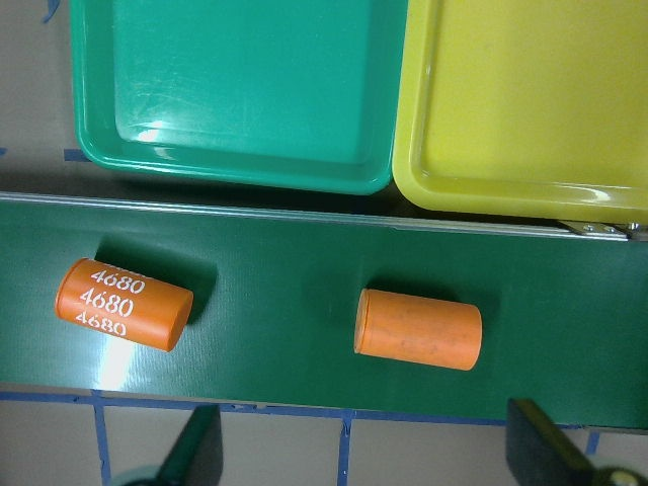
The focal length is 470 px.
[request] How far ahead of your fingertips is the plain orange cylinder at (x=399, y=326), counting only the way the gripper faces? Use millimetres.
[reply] 156 millimetres.
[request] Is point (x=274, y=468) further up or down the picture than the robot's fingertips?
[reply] Down.
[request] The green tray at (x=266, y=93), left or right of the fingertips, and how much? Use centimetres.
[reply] Left: 5.9 centimetres.
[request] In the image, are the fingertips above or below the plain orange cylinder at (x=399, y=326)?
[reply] Below.
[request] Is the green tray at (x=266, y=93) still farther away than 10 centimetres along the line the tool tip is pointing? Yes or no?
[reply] Yes.
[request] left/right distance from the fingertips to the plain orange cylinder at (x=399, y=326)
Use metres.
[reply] Right: 0.037 metres.
